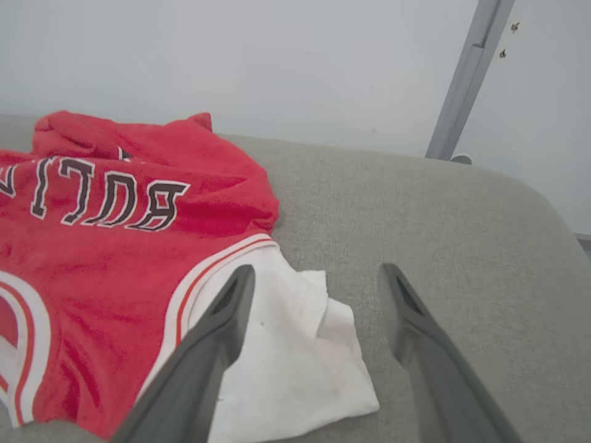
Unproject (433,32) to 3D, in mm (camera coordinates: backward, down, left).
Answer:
(-420, -270, -197)

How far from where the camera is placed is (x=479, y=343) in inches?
7.81

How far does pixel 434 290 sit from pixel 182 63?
0.510m

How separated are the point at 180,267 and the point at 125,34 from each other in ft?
1.508

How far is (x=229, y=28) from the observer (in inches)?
17.94

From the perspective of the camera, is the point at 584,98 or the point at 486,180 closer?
the point at 486,180

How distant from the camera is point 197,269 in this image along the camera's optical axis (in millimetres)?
218

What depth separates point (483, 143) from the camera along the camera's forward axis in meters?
0.548

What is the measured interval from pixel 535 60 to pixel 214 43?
497 mm

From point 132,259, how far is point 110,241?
2.7cm

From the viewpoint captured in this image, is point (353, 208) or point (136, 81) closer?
point (353, 208)

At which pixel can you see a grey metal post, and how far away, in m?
(465,80), 0.465 m

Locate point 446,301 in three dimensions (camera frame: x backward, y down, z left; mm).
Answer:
(-219, 59, -111)

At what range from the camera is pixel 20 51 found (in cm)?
52.6

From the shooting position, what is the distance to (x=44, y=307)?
0.208 m

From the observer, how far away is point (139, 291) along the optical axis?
214mm

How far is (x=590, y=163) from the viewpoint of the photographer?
536 millimetres
